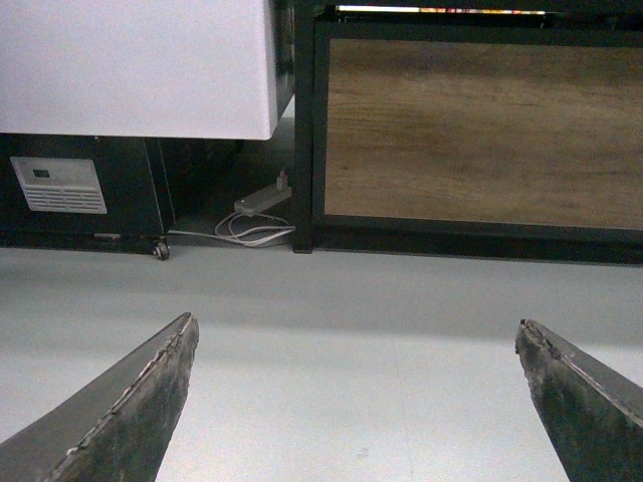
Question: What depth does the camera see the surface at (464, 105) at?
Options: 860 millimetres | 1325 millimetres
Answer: 860 millimetres

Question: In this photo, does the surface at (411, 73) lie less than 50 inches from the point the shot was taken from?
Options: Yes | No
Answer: Yes

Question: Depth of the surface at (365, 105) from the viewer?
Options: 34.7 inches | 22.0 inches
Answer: 34.7 inches

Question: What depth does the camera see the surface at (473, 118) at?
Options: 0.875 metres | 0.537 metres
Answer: 0.875 metres

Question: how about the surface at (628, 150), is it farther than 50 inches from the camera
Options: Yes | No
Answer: No

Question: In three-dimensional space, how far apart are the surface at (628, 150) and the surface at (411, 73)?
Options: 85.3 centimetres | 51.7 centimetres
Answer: 51.7 centimetres

